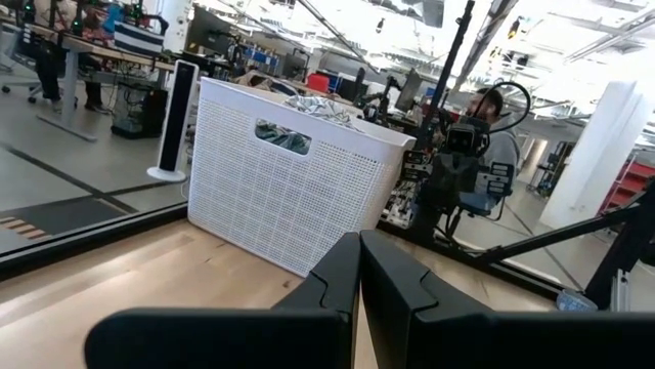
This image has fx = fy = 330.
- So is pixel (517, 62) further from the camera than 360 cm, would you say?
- Yes.
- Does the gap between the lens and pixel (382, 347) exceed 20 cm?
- No.
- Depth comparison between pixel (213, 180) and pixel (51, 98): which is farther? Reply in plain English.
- From the camera's viewpoint, the farther of pixel (213, 180) and pixel (51, 98) is pixel (51, 98).
